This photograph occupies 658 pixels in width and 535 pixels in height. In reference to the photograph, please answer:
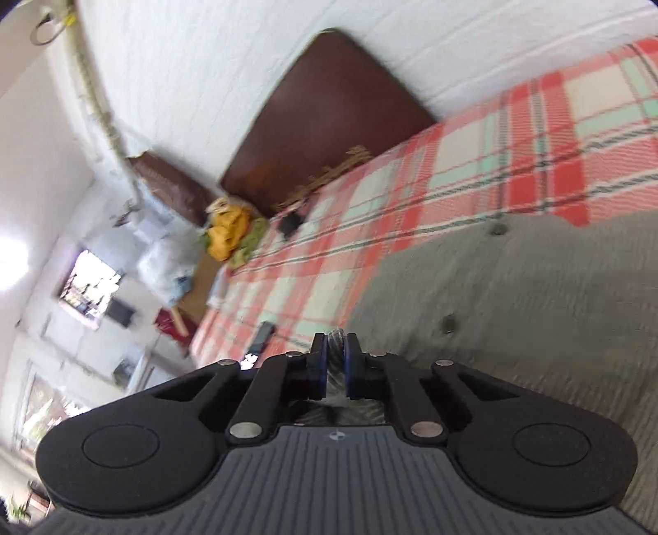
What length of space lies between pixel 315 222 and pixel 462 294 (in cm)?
53.3

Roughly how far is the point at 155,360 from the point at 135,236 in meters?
1.00

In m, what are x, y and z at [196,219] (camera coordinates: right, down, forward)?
(-0.608, -0.199, 1.218)

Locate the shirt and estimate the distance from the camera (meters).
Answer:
[513,308], 0.142 meters

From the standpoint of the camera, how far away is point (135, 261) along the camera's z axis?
6.762 feet

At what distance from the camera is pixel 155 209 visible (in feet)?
6.21

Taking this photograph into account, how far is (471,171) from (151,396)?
0.36 m

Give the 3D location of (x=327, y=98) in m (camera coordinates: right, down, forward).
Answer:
(-0.020, -0.317, 0.520)

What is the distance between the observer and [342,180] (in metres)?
0.69

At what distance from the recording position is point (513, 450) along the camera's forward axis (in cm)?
4.5

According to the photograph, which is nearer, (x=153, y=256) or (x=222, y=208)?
(x=222, y=208)

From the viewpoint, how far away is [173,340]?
6.763ft

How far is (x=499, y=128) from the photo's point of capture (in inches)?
12.14

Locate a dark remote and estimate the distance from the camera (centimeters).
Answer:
(261, 335), 57.3 centimeters

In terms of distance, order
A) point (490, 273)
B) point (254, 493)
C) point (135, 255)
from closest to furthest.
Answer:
point (254, 493) < point (490, 273) < point (135, 255)

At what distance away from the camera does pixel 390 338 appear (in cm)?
21.0

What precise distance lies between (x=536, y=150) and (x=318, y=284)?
375 millimetres

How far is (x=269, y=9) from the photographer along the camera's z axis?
37.8cm
